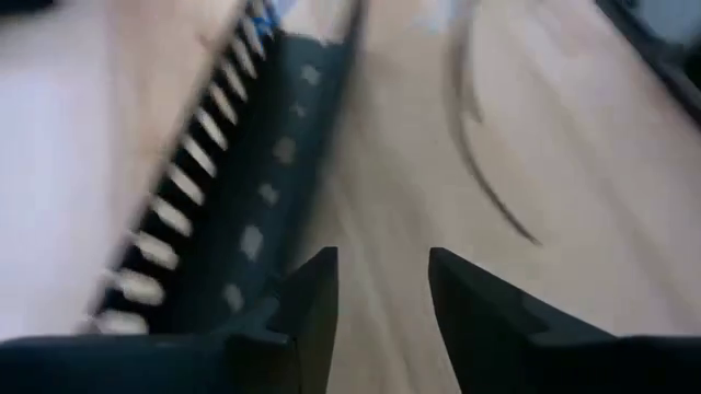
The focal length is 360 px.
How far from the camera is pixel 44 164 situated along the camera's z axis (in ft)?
0.59

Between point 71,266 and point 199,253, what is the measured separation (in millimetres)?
58

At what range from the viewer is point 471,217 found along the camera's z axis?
17.5 cm

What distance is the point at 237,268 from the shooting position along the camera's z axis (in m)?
0.16

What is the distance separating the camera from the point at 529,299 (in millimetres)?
71

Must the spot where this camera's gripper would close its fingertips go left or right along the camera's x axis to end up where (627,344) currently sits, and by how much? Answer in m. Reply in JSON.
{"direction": "right", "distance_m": 0.020}

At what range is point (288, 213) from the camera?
0.17 metres

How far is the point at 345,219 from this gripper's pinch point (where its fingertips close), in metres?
0.07

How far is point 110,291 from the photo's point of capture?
156mm

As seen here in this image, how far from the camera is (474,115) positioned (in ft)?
0.65

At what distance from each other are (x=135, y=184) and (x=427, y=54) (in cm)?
17.8

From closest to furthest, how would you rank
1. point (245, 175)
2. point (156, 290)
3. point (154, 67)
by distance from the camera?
point (156, 290)
point (245, 175)
point (154, 67)

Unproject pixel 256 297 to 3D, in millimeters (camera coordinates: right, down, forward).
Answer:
(-43, 43, 158)

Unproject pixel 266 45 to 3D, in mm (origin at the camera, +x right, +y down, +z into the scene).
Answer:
(-53, -94, 214)

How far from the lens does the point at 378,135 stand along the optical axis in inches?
7.55

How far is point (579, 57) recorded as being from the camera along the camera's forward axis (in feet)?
0.71

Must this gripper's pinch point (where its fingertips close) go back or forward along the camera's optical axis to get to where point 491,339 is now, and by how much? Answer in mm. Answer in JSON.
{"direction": "back", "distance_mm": 41}

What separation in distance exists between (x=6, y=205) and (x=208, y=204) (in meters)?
0.10

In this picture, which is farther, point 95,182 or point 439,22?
point 439,22

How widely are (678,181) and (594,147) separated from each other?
45mm

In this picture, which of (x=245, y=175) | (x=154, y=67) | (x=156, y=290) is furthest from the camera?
(x=154, y=67)

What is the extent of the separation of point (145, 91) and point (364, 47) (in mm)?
129

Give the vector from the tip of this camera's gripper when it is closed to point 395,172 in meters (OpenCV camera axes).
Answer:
(0.012, -0.034, 0.074)

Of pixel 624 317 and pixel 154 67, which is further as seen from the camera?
pixel 154 67

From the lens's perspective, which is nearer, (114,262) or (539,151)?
(114,262)

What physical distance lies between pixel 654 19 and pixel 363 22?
0.583ft

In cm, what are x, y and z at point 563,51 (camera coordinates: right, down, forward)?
(13.1, -9.3, 21.9)
